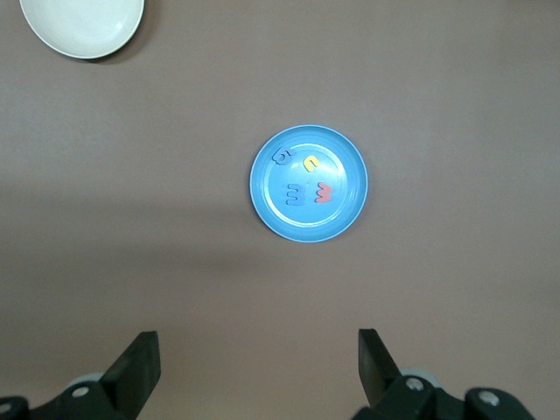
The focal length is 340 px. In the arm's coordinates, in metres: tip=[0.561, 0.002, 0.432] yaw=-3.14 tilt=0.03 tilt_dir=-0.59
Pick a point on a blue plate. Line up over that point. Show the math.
Blue plate: at (308, 184)
Spot straight below the gripper: (279, 221)
Offset right in the picture ~ 0.051 m
Offset up in the picture ~ 0.064 m
Picture right, in the arm's axes = (cos(yaw), sin(yaw)) = (cos(-3.14), sin(-3.14)) = (-1.000, -0.002)
Picture up, in the arm's axes = (-sin(yaw), cos(yaw)) = (0.002, -1.000)
Move = offset right * picture right + offset up * picture up = 0.051 * (-1.000, -0.002) + 0.064 * (0.002, -1.000) = (-0.051, -0.064) m
New position = tip + move = (0.561, 0.002) + (-0.051, -0.064) = (0.510, -0.062) m
Distance to move = sqrt((-0.051)**2 + (-0.064)**2) = 0.082 m
Lined up to begin with (within 0.02 m)? 0.082 >= 0.02, so no
